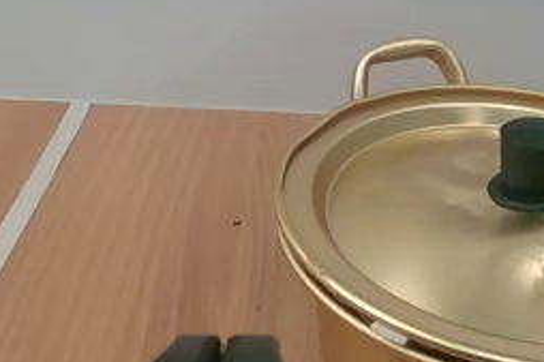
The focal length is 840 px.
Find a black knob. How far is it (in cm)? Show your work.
Pixel: (532, 161)
Opposite edges: (528, 213), (531, 116)
Apparent size = sqrt((531 - 528)**2 + (213 - 116)**2) = 97 px
Physical size ~ 3.2 cm
Distance from the camera = focal length * physical size / apparent size = 840 * 3.2 / 97 = 27.7 cm
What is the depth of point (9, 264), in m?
0.369
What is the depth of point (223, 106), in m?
0.502
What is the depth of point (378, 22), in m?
0.470
